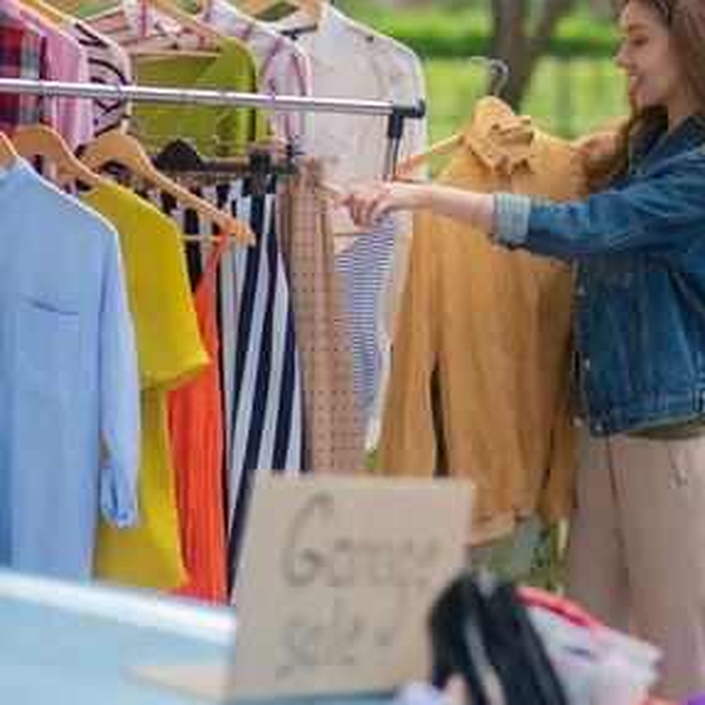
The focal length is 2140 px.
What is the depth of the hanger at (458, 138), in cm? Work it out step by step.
Endpoints: (492, 56), (410, 175)
True size ≈ 28.1 cm
Size in the image = √((492 - 410)² + (175 - 56)²) = 145 px
Depth = focal length × true size / size in the image = 2140 × 28.1 / 145 = 414.7 cm
